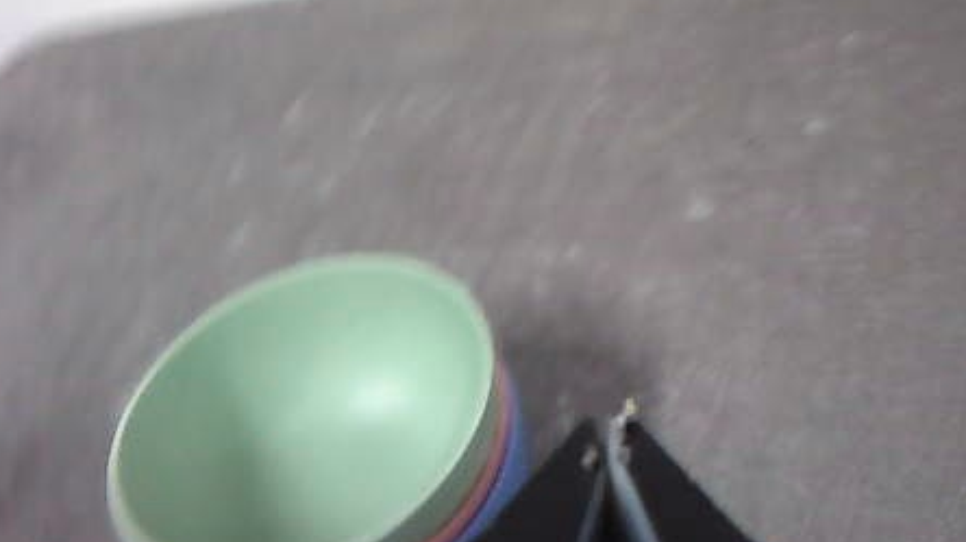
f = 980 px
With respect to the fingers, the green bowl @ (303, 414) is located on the left.
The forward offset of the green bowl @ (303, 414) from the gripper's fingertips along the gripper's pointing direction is 0.29 m.
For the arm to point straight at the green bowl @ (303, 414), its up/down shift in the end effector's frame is 0.17 m down.
